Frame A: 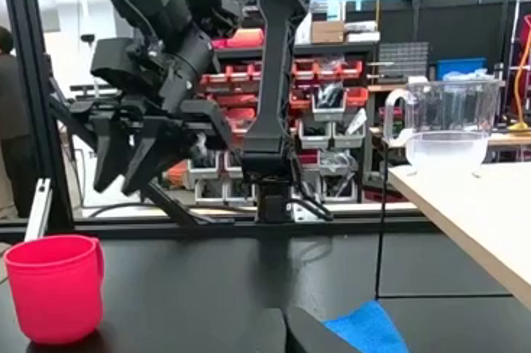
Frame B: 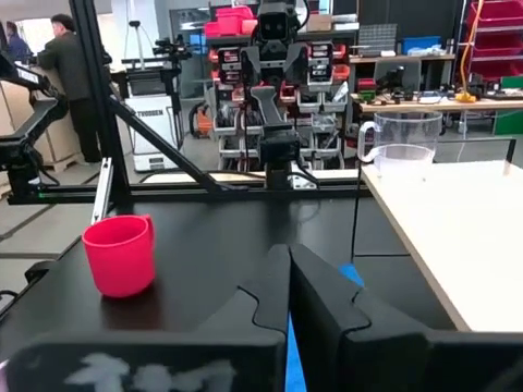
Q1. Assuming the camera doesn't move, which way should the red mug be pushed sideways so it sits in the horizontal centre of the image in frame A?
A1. right

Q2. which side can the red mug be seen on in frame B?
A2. left

